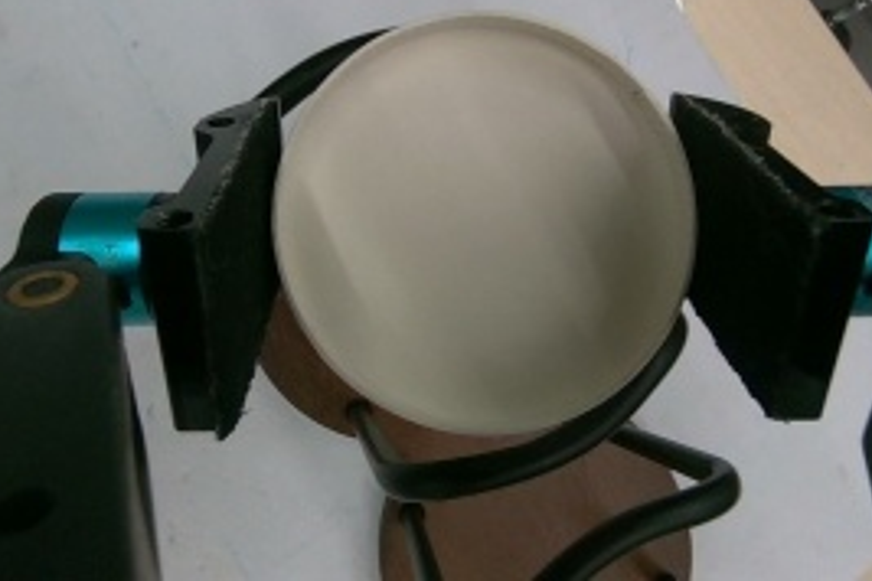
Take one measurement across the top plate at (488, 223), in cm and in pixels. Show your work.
Physical size: about 5.5 cm
Edge pixels: (275, 223), (694, 223)
Size in pixels = 694 - 275 = 419 px
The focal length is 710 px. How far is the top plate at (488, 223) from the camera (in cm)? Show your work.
Distance from the camera = focal length * physical size / size in pixels = 710 * 5.5 / 419 = 9.3 cm
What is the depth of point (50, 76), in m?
0.26
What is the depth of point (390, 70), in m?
0.10
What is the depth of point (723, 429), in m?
0.26
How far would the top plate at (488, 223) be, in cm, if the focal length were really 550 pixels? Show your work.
Distance from the camera = focal length * physical size / size in pixels = 550 * 5.5 / 419 = 7.2 cm
